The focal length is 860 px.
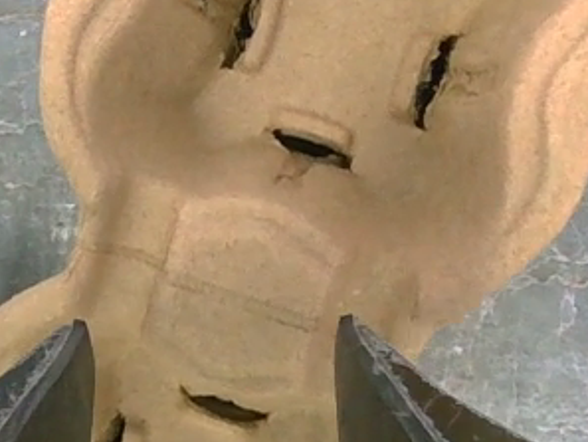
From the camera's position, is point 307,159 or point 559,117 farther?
point 307,159

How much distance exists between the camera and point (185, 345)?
167 mm

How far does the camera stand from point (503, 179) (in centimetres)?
16.2

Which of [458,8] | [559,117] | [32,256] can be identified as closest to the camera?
[559,117]

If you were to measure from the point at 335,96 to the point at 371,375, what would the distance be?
9.7cm

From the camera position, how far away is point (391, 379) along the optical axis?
116 mm

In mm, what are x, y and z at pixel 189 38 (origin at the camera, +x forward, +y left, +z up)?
(186, 23, 40)

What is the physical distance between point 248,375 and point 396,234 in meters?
0.041

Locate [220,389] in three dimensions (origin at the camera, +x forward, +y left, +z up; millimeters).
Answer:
(169, 15, -33)

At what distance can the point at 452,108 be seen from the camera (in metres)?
0.187

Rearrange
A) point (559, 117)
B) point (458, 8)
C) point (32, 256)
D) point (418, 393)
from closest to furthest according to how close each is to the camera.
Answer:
point (418, 393) → point (559, 117) → point (458, 8) → point (32, 256)

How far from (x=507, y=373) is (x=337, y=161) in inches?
3.30

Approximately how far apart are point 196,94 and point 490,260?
0.078 meters

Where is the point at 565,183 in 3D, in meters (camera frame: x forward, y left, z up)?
(0.157, -0.048, 0.007)

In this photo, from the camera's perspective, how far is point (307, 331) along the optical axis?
0.165 m

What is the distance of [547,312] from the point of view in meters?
0.241

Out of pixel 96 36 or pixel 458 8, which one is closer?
pixel 96 36

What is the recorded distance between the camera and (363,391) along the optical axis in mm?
122

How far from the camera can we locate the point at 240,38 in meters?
0.204

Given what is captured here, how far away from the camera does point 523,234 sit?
0.521ft

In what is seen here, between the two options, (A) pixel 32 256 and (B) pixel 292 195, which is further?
(A) pixel 32 256

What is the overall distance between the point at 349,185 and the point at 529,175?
4.6 centimetres

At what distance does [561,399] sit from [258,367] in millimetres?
112
